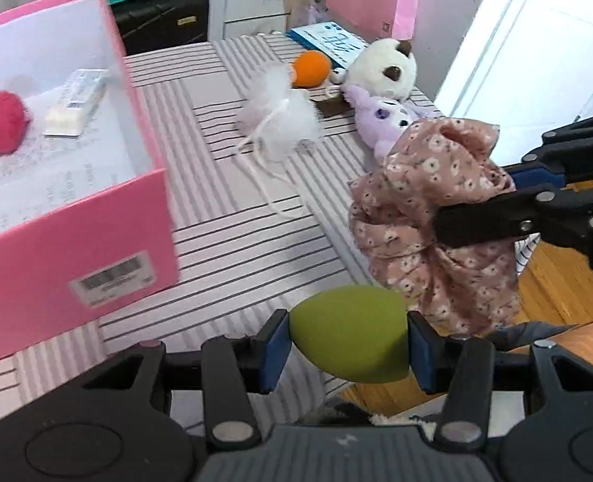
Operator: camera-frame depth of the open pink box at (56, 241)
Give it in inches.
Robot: Approx. 6.2 inches
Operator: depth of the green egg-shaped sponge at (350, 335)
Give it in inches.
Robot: Approx. 5.5 inches
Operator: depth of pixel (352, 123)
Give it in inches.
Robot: Approx. 15.1 inches
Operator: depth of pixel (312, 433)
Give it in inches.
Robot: Approx. 2.3 inches
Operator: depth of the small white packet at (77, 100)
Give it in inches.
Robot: Approx. 12.1 inches
